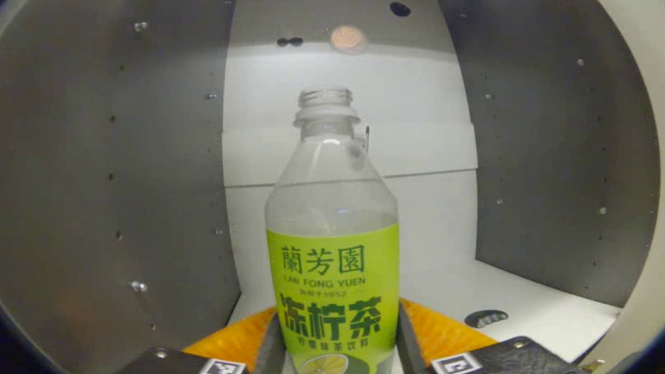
1. How far from the camera would you say the white back panel at (406, 96) is? A rough figure will do.
35 cm
2. What distance separates point (391, 124) from the camera? A rough figure will do.
35 cm
3. Distance of point (301, 71) from the lens? A rough figure will do.
33 cm
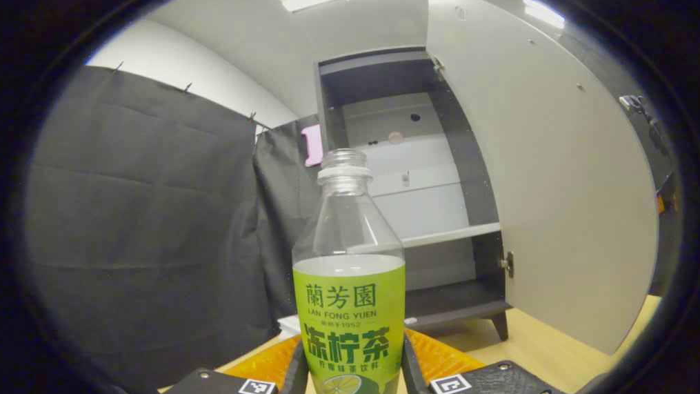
4. How far from the camera would you say the cabinet at (410, 193) is? A rough figure will do.
76 cm
5. What distance separates the bottle at (349, 297) from the camera? A rough figure will do.
9 cm
6. Distance of point (332, 52) from the lens? A rough figure will do.
202 cm
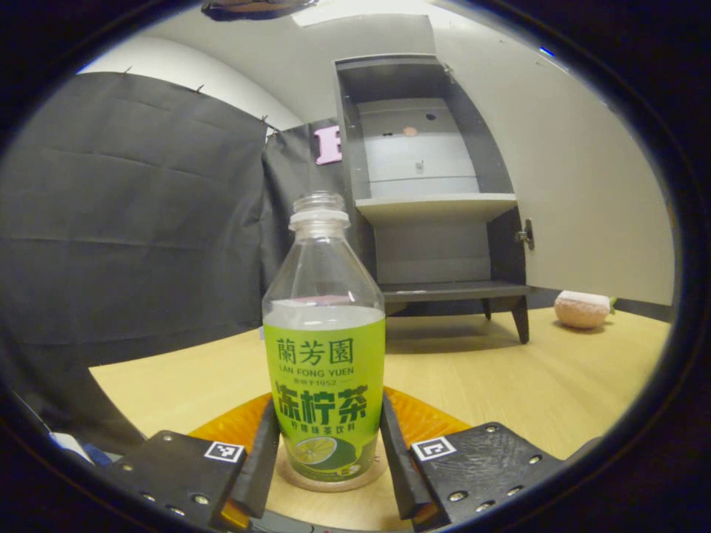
7. How far from the camera would you say the green label at (324, 348) is? A rough figure will do.
9 cm
8. What distance separates the dark grey cabinet at (430, 185) from the camera? A rough figure will do.
74 cm
9. Distance of point (350, 171) from the lens? A rough figure will do.
48 cm
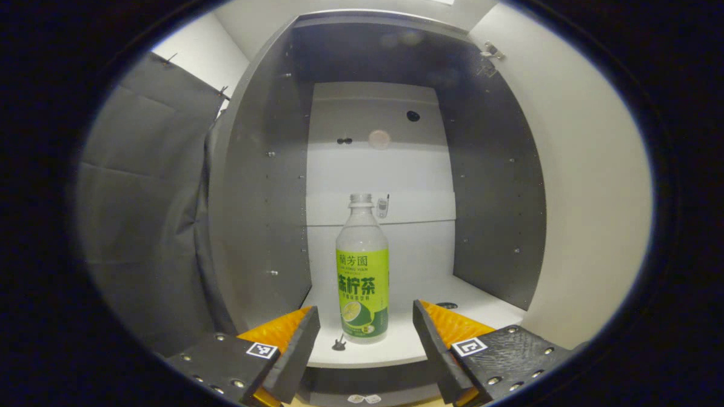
10. How far from the camera would you say the open cabinet at (262, 214) is? A rough figure will do.
21 cm
11. What distance separates the white shelf at (486, 311) from the camera? A rough figure will do.
23 cm
12. Distance of point (486, 156) from the lens? A rough figure will do.
32 cm
